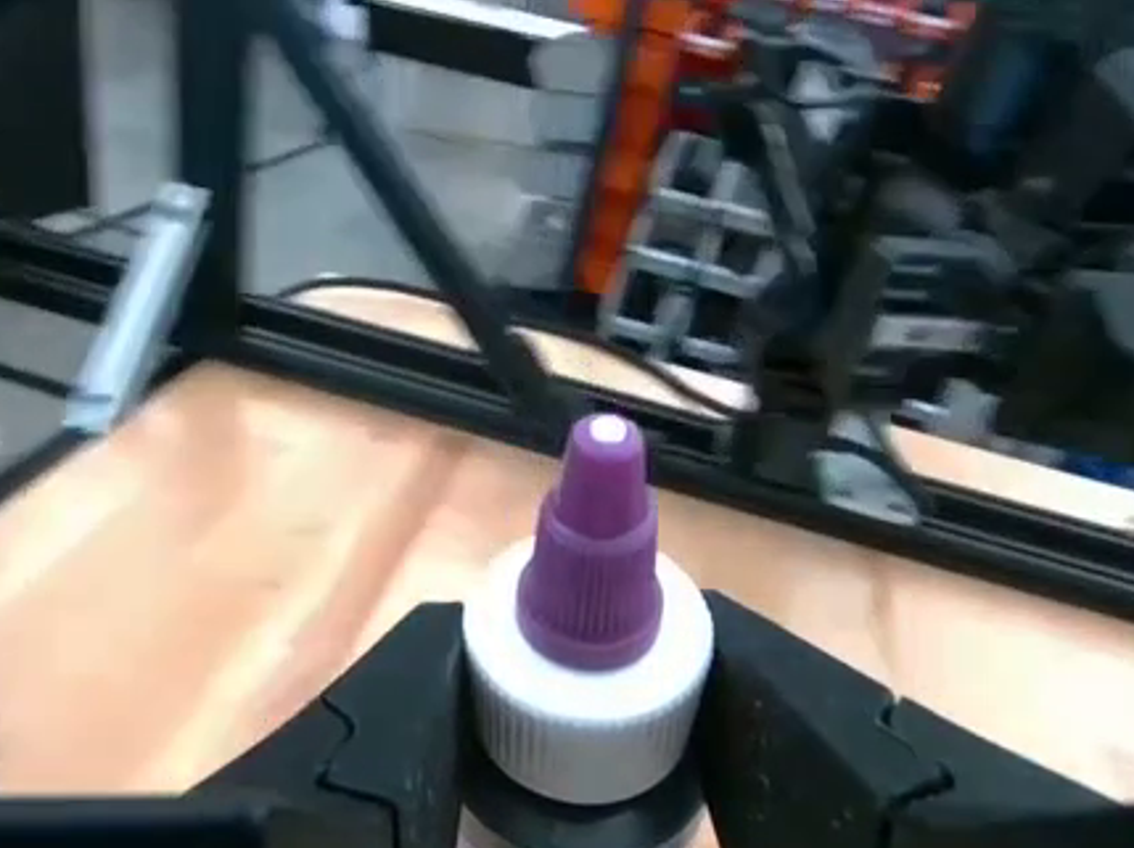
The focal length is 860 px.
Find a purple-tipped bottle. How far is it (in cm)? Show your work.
Position in the image: (585, 582)
Edge pixels: (590, 418), (590, 669)
Span in the image = 669 − 418 = 251 px
Actual span ≈ 2.5 cm
Depth = focal length × actual span ÷ span in the image = 860 × 2.5 ÷ 251 = 8.6 cm
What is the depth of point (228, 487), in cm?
43.9
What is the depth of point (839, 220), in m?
0.415
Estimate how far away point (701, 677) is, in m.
0.087
